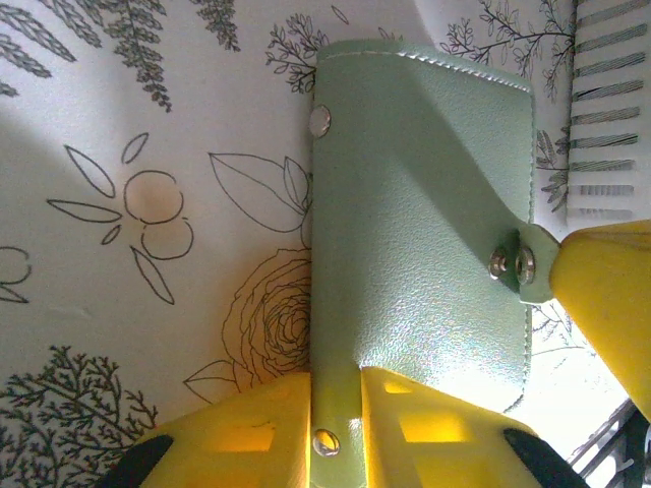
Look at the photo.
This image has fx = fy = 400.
In this picture, how far from the camera is the point at x=45, y=270?
a: 6.5 cm
b: 11.5 cm
a
i need the depth for the point at x=238, y=382
a: 18.8 cm
b: 8.7 cm
b
Looking at this photo, would you say the point at x=236, y=226 is nearer to the camera than the point at x=585, y=34?
a: Yes
b: No
a
Distance, the point at x=238, y=382 to the point at x=585, y=34?
a: 18.6 cm
b: 40.0 cm
a
